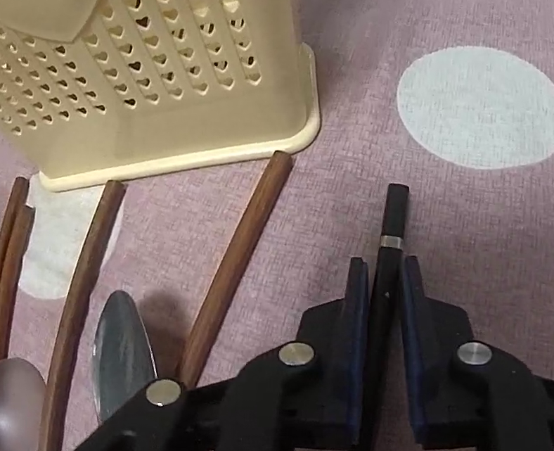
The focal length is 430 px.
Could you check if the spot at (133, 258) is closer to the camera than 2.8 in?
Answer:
no
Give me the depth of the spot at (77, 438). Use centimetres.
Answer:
Somewhere near 12.8 cm.
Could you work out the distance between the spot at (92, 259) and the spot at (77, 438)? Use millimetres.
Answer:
Close to 67 mm.
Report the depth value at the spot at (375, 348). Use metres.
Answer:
Roughly 0.119 m.
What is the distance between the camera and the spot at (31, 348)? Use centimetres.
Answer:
The camera is 14.8 cm from the spot at (31, 348).
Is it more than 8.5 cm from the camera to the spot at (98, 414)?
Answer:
yes
